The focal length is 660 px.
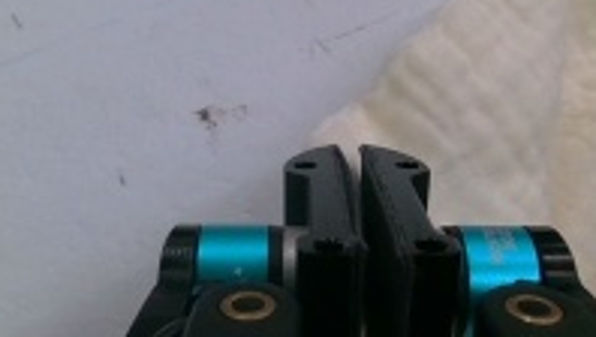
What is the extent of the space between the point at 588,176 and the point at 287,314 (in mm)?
124

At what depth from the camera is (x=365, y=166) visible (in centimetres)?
11.1

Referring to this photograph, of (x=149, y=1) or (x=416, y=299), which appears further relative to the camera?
(x=149, y=1)

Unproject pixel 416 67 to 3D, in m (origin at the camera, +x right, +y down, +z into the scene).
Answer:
(0.032, -0.027, 0.176)

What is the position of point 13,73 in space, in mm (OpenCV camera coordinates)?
(-71, -24, 162)

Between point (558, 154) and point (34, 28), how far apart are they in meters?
0.141

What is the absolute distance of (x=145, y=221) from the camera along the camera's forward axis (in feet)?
0.479

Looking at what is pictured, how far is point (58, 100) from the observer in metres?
0.160

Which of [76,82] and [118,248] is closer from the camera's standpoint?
[118,248]

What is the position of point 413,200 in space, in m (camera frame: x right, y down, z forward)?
(0.016, 0.004, 0.092)

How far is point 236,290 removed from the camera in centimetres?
7.6

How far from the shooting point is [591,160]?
171 mm

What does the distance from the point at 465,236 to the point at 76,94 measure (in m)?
0.111

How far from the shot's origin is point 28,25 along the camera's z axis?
171mm

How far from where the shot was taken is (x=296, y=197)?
0.353 feet

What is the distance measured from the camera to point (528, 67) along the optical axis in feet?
0.602

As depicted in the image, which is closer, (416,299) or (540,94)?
(416,299)

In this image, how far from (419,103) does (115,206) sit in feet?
0.266

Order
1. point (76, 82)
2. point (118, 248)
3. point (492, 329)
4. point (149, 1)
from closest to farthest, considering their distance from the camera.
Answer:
point (492, 329) → point (118, 248) → point (76, 82) → point (149, 1)

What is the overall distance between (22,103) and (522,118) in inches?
4.99

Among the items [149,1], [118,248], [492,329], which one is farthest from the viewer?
[149,1]

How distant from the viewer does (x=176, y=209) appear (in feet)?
0.488
